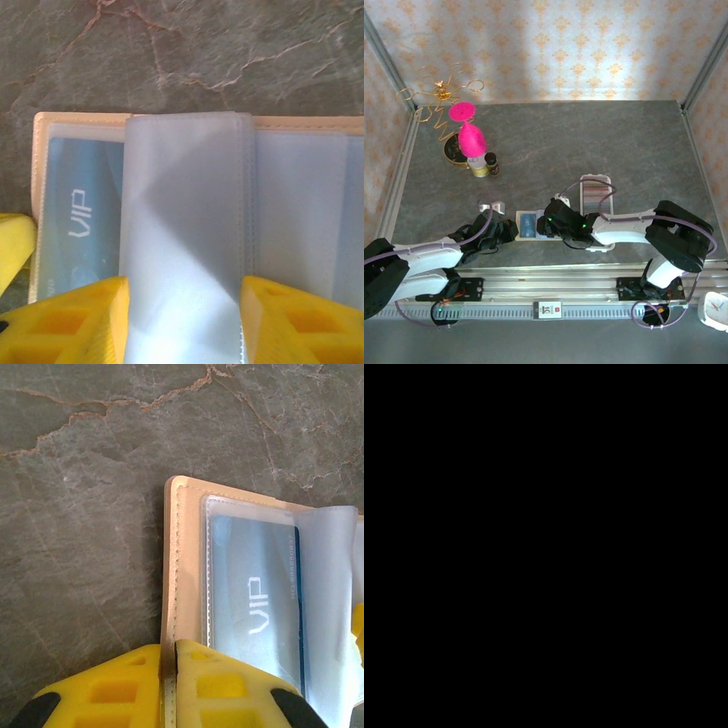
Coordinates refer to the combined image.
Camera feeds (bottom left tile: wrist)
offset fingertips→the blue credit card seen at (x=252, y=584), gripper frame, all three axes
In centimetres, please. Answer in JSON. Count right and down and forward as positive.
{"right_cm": 3.0, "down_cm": -1.0, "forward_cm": 2.7}
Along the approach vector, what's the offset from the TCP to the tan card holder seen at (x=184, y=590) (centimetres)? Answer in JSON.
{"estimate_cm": 1.2}
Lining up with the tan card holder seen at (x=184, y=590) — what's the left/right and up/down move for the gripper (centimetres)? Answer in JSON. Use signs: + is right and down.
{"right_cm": 0.4, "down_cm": -1.7}
